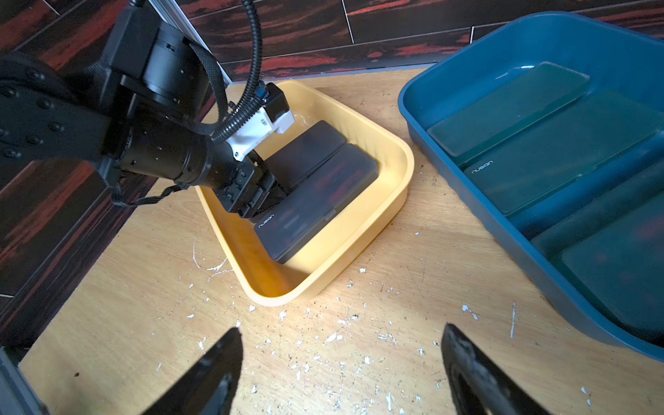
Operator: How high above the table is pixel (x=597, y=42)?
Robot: 2 inches
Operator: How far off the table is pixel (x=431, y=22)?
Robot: 2 inches
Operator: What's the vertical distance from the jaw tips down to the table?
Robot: 7 inches
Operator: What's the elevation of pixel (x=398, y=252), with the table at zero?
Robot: 0 inches
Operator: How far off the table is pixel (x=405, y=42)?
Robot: 1 inch
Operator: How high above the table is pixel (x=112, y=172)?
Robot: 8 inches
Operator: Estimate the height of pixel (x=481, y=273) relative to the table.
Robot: 0 inches
